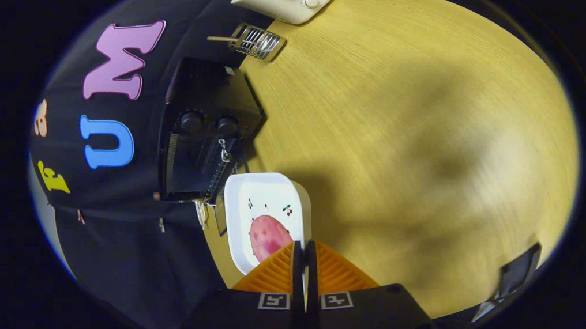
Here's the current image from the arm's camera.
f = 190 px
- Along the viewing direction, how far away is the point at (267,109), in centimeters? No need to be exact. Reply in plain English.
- In camera coordinates, the point at (267,109) has a depth of 35 centimeters.
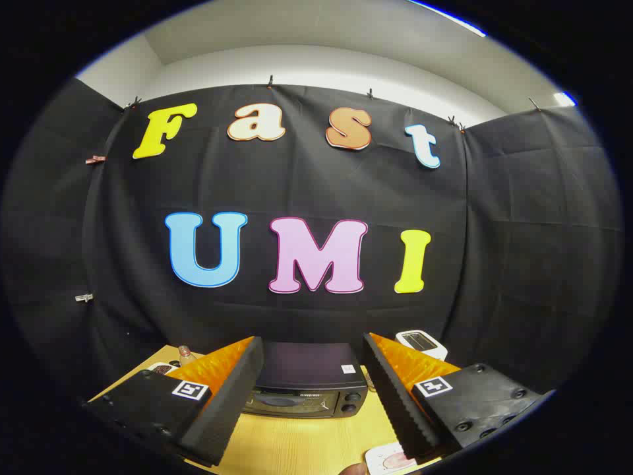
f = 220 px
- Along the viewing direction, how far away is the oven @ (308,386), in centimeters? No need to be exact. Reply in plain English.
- In camera coordinates, the oven @ (308,386) has a depth of 35 centimeters.
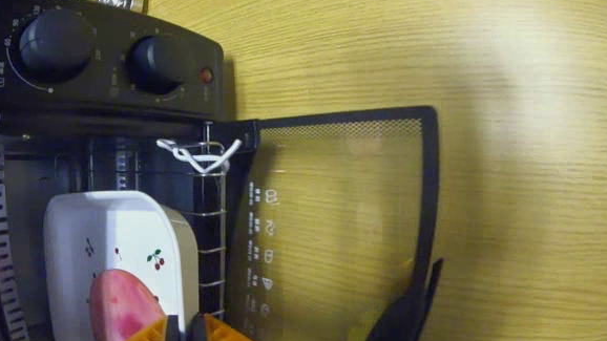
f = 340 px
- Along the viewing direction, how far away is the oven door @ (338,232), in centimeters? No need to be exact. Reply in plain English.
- In camera coordinates, the oven door @ (338,232) has a depth of 21 centimeters.
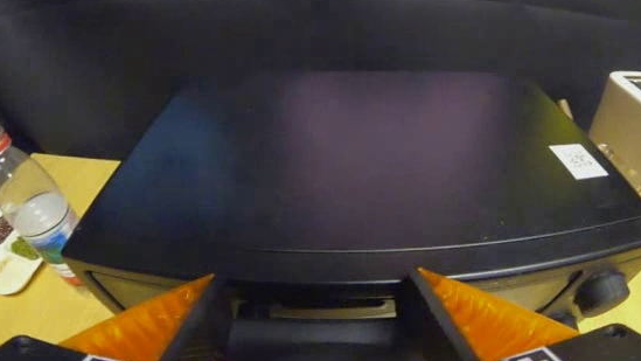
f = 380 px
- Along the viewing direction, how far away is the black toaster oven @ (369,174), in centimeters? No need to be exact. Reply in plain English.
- In camera coordinates, the black toaster oven @ (369,174) has a depth of 20 centimeters.
